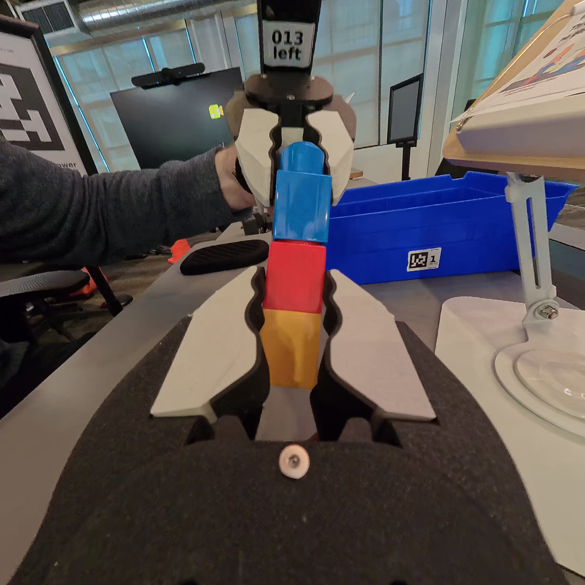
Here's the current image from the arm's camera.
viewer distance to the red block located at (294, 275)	13.2 centimetres
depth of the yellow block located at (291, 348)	13.3 centimetres
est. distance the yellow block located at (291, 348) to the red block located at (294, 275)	3.9 centimetres
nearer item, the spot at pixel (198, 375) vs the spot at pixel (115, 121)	the spot at pixel (198, 375)
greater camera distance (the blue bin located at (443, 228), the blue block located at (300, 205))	the blue bin
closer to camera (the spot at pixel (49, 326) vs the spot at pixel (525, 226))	the spot at pixel (525, 226)
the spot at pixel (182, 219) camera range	30.2 centimetres
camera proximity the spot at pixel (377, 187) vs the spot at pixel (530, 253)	the spot at pixel (530, 253)
